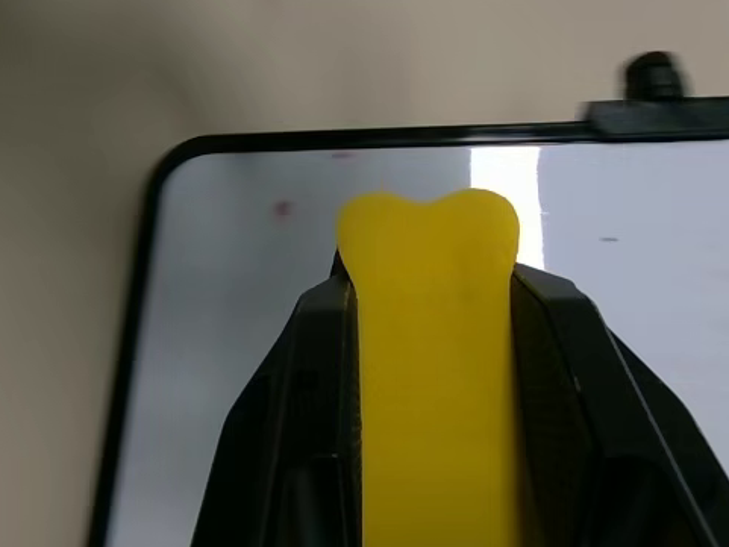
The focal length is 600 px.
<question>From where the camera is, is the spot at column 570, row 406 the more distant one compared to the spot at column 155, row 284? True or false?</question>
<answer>false</answer>
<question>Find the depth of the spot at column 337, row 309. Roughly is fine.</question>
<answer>about 8cm</answer>
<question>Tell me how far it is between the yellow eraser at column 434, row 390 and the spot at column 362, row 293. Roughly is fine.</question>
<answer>about 2cm</answer>
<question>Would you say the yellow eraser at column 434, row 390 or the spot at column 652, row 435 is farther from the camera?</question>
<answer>the yellow eraser at column 434, row 390</answer>
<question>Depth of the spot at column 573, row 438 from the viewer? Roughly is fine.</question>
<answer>about 7cm</answer>
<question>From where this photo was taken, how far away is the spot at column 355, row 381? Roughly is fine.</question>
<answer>about 7cm</answer>
